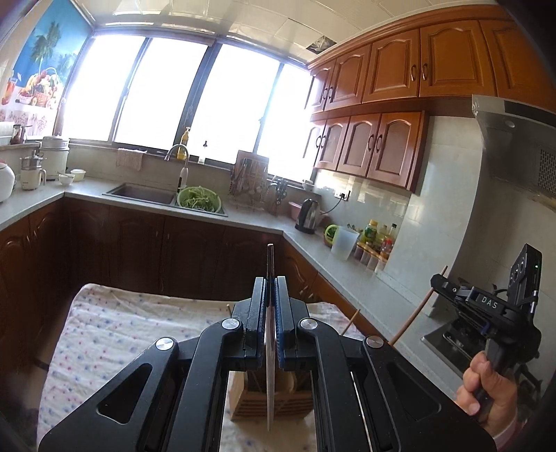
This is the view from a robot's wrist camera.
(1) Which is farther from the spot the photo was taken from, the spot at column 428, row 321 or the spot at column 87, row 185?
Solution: The spot at column 87, row 185.
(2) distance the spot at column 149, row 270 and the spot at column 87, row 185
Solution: 73.8 centimeters.
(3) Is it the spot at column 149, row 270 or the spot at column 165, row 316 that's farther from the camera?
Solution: The spot at column 149, row 270.
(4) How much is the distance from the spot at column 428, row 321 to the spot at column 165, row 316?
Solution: 91.2 centimeters.
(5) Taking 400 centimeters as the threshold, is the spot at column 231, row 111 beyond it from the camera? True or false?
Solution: False.
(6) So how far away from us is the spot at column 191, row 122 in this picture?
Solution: 158.5 centimeters.
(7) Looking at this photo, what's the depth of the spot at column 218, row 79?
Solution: 154.3 centimeters.
